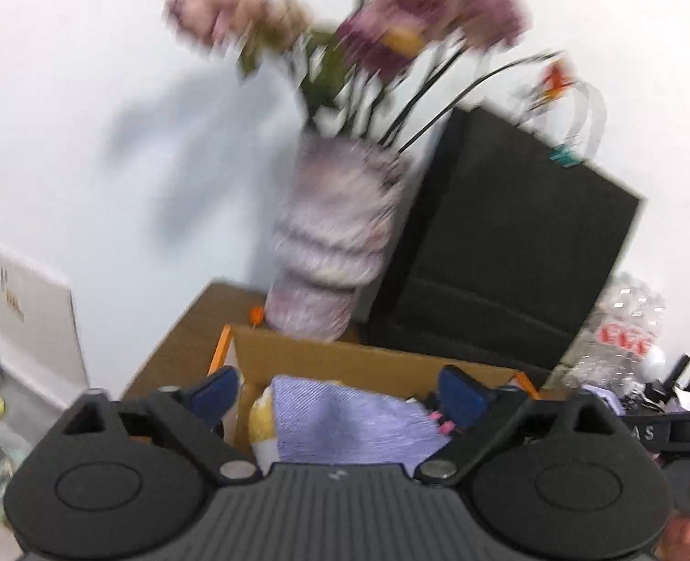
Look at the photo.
Input: Which is closer: the surface at [610, 367], the surface at [135, 370]?
Output: The surface at [610, 367]
Input: Range to the surface at [461, 174]? I need it in m. No need to be exact.
Output: 0.32 m
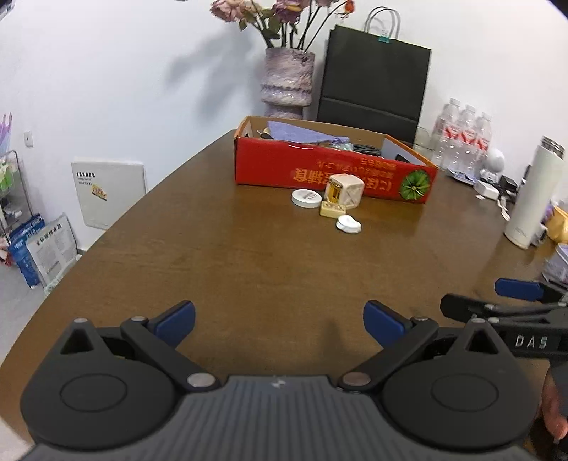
Input: Which is closer: the surface at [453, 291], the surface at [360, 222]?
Output: The surface at [453, 291]
Input: Range to the surface at [469, 163]? I need it in m. No need to be exact.
Output: 0.64 m
